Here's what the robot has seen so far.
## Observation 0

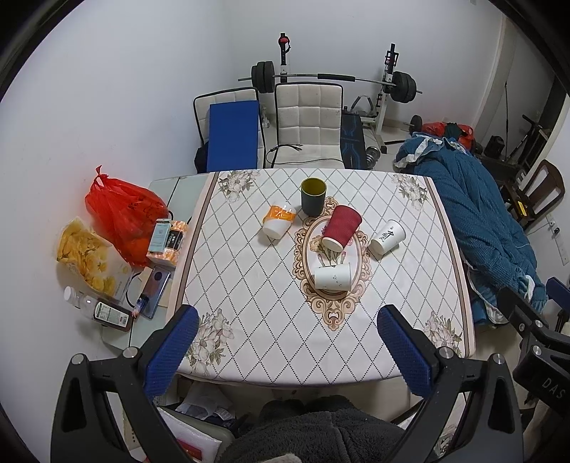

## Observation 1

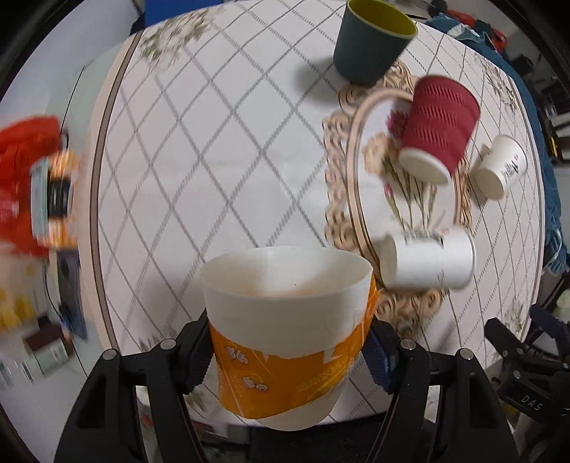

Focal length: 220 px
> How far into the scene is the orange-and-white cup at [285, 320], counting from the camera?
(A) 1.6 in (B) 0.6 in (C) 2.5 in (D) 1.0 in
C
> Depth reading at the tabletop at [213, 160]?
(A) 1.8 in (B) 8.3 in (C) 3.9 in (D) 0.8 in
B
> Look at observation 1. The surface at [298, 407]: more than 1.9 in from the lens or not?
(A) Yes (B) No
A
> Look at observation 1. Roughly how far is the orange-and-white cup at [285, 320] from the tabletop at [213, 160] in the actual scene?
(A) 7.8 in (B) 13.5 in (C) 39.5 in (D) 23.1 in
A
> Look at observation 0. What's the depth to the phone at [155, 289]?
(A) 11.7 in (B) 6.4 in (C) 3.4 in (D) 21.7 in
D
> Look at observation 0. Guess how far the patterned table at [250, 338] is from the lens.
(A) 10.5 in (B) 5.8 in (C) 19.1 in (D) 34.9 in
C
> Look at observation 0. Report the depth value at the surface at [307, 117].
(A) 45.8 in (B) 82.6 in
A
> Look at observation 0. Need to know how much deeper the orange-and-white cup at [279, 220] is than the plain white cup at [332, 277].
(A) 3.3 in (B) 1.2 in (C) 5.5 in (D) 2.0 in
A
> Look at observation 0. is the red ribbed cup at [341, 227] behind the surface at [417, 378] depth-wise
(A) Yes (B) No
A
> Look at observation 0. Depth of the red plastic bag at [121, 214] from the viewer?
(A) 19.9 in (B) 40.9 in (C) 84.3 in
A
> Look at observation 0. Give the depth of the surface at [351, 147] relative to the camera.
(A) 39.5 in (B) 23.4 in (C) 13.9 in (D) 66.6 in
D
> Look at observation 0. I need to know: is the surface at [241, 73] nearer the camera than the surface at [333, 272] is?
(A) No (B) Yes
A
